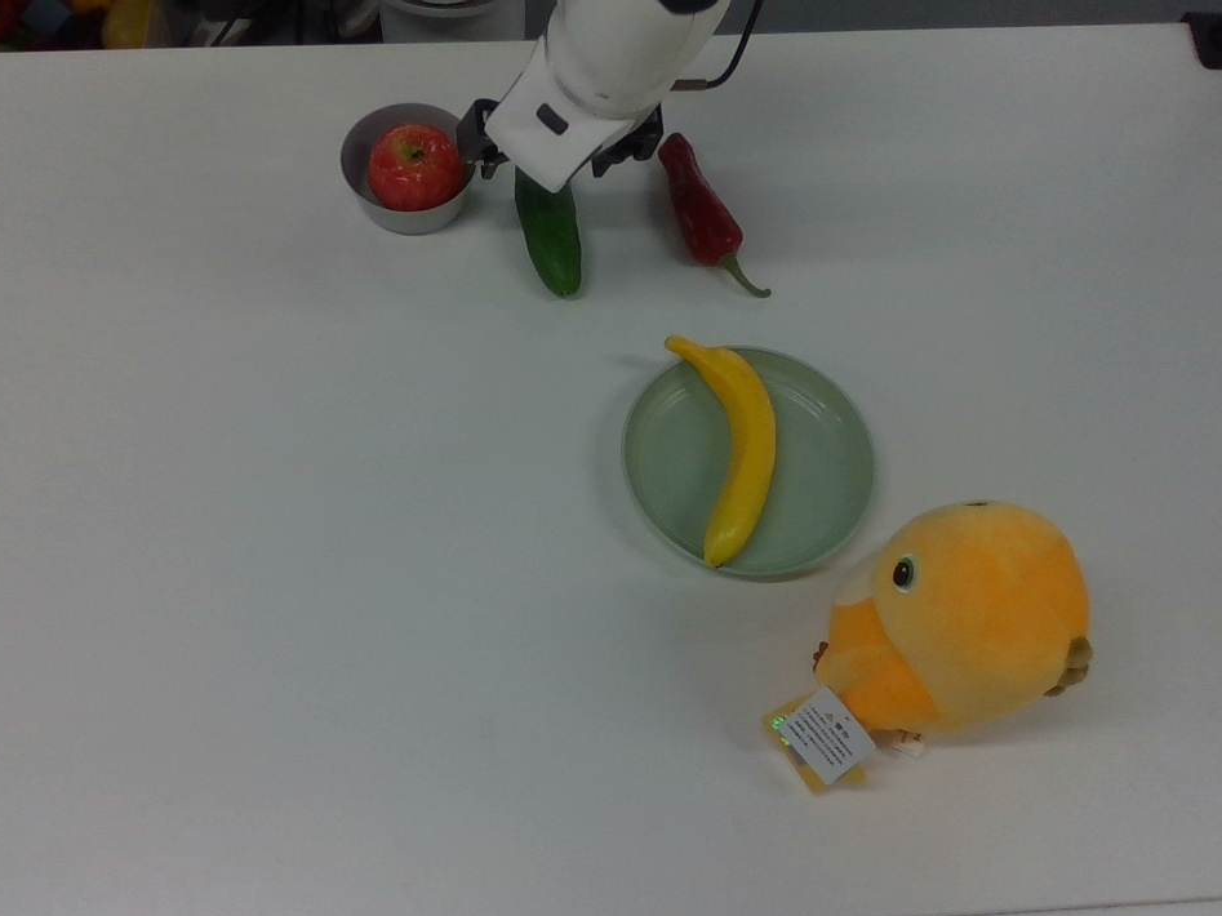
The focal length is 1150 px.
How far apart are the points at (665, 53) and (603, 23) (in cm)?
3.8
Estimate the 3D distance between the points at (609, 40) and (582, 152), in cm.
9.8
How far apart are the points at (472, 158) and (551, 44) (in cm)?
16.6
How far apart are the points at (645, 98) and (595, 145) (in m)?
0.043
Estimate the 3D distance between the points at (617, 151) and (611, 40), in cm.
24.9
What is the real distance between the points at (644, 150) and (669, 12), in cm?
27.6
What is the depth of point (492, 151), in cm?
88.0
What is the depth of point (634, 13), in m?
0.618
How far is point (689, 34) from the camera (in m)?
0.630
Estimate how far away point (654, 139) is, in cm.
86.9
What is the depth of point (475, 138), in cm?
84.0
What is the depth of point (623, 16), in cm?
62.3
